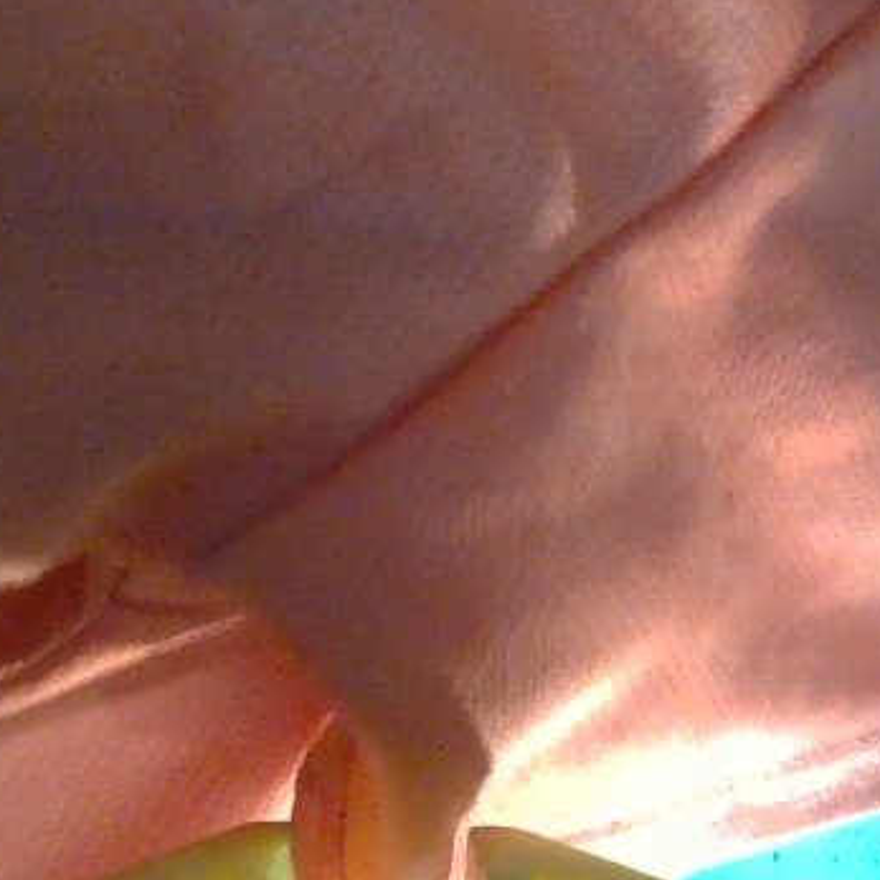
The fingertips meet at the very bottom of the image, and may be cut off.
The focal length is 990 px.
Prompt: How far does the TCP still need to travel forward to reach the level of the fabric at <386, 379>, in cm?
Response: Around 2.4 centimetres to go.

